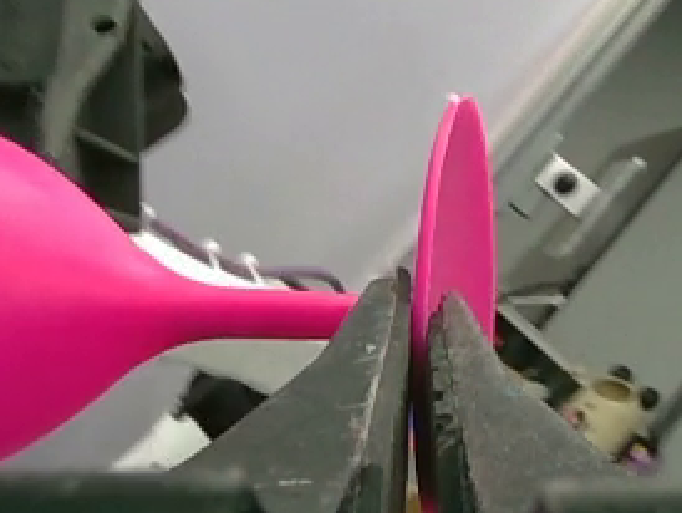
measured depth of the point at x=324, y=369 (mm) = 113
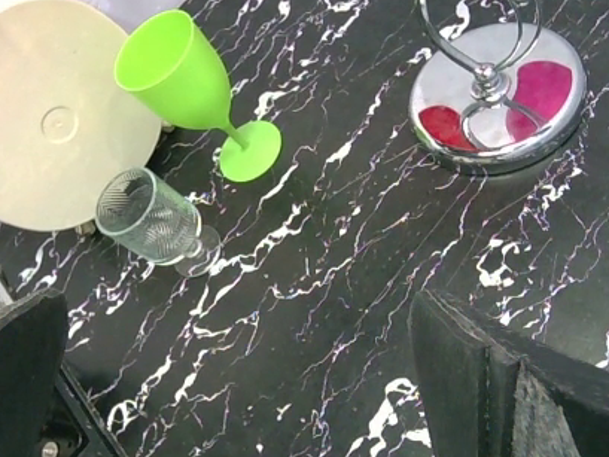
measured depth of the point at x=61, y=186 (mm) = 592
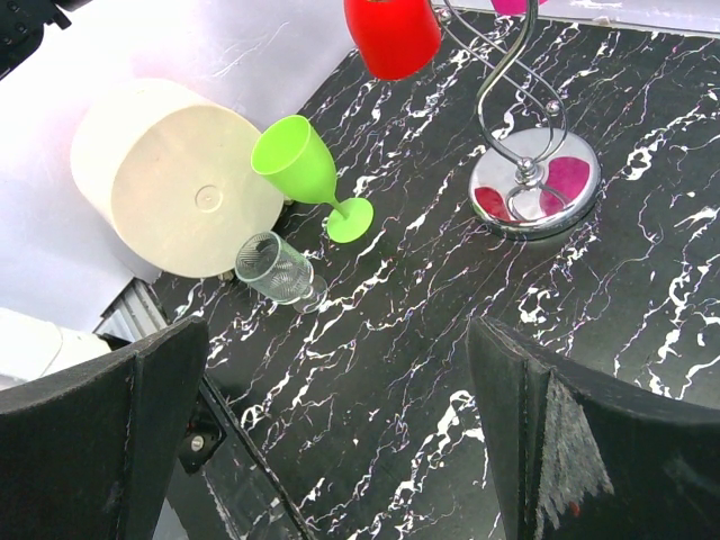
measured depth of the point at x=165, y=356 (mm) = 113
